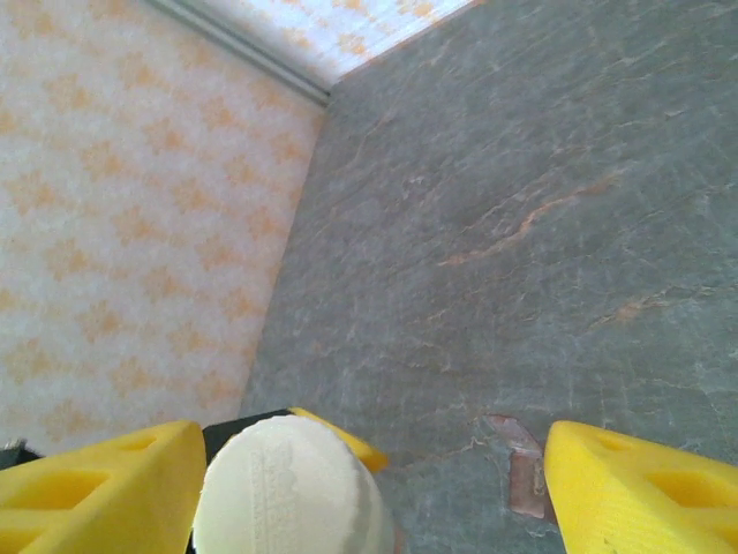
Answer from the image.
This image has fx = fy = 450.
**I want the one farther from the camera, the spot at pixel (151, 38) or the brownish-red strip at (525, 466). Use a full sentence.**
Checking the spot at pixel (151, 38) against the brownish-red strip at (525, 466), the farther from the camera turns out to be the spot at pixel (151, 38).

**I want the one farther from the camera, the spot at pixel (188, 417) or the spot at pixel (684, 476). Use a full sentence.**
Checking the spot at pixel (188, 417) against the spot at pixel (684, 476), the farther from the camera turns out to be the spot at pixel (188, 417).

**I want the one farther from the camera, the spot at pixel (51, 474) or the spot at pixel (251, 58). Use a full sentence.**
Checking the spot at pixel (51, 474) against the spot at pixel (251, 58), the farther from the camera turns out to be the spot at pixel (251, 58).

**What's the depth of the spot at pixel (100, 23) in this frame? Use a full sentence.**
The z-distance from the camera to the spot at pixel (100, 23) is 24.5 inches.

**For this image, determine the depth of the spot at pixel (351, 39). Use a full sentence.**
From the viewpoint of this photo, the spot at pixel (351, 39) is 26.2 inches away.

